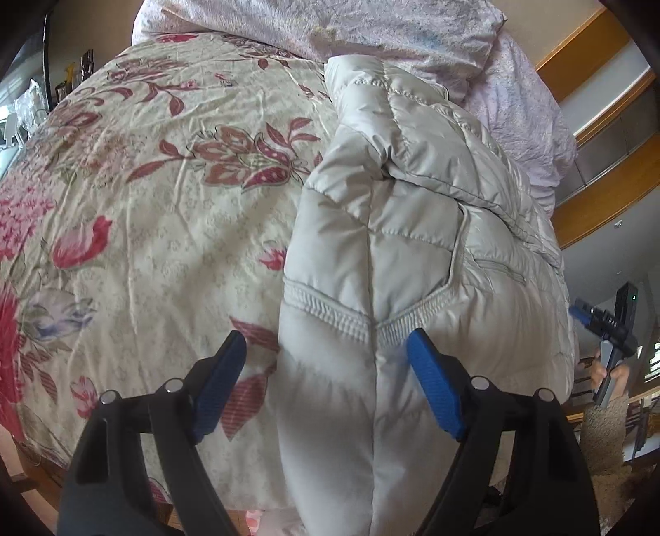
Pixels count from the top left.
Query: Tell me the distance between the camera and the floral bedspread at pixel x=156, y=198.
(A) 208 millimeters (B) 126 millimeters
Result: (B)
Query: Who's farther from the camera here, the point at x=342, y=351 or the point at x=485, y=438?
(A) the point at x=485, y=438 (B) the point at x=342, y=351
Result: (B)
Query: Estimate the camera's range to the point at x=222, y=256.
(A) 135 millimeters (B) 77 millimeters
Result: (A)
